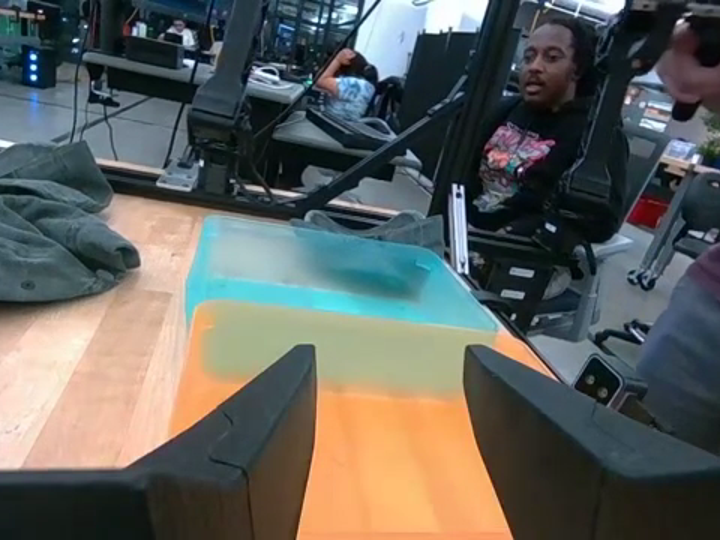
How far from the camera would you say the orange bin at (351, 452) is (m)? ~0.334 m
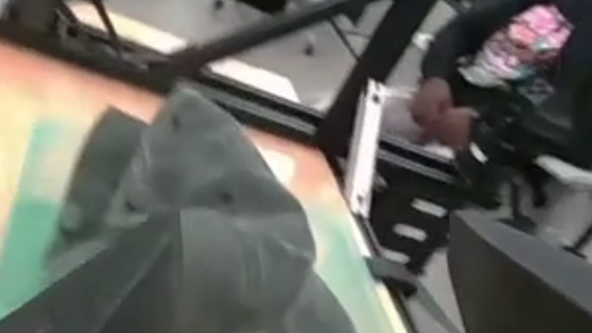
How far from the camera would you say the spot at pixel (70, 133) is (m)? ~0.424 m
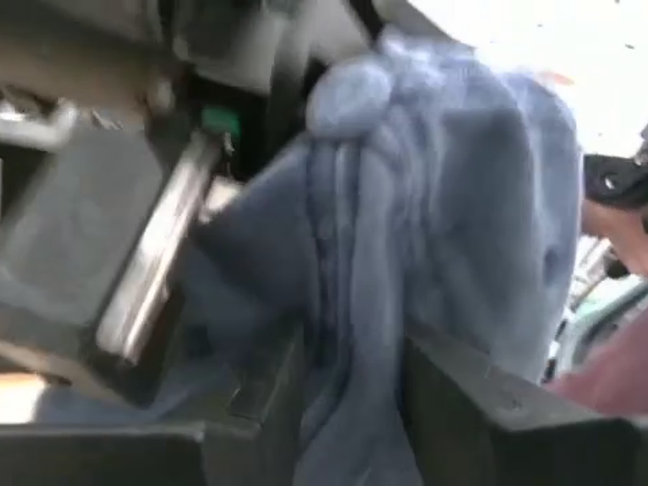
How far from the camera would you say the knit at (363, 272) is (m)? ~0.090 m
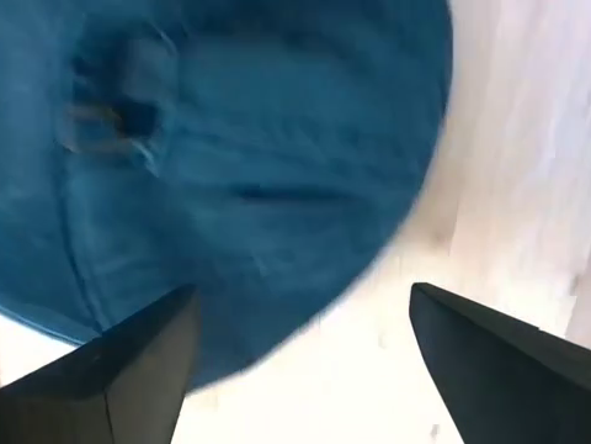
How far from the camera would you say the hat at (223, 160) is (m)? ~0.159 m
